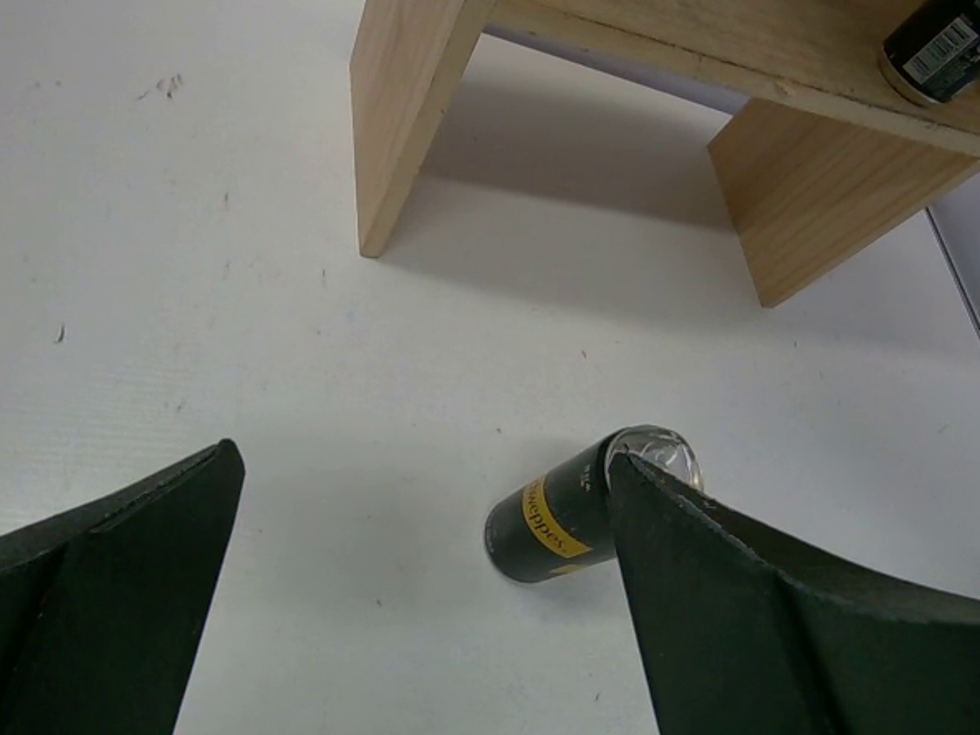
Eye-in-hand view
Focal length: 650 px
In camera coordinates, the black can located at (931,58) has a depth of 14.9 inches.
Taken left-right from the claw, the black can located at (931,58) is located 11.3 inches to the right.
